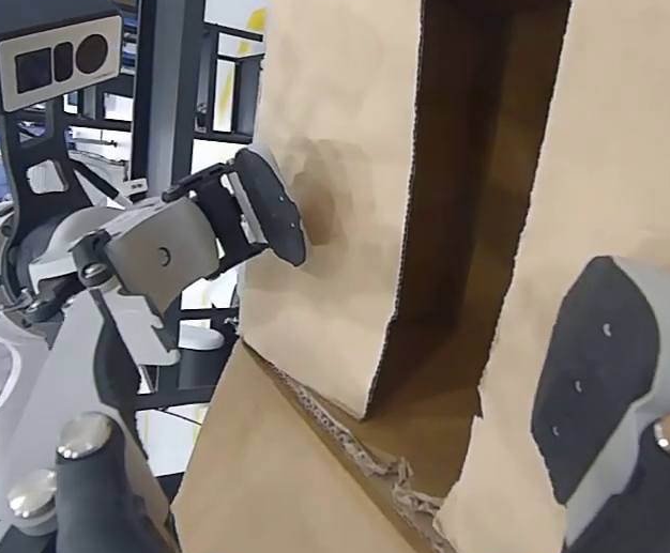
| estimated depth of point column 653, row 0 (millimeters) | 101 |
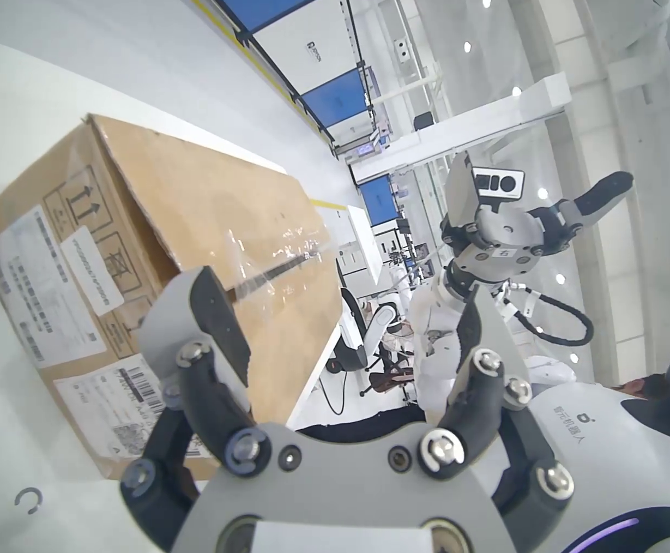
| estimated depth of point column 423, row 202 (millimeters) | 6447 |
